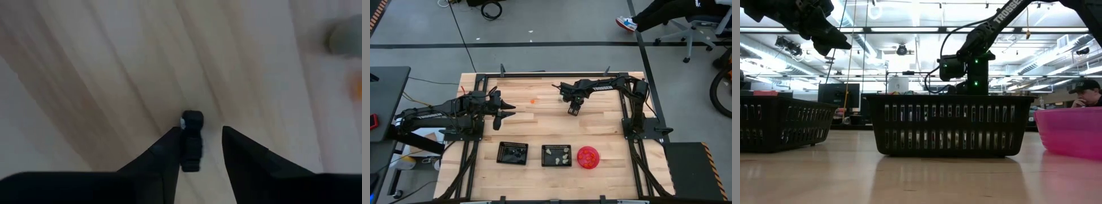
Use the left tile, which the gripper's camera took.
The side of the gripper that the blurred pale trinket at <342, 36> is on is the right.
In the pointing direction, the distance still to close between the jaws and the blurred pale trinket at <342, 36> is 1 centimeter.
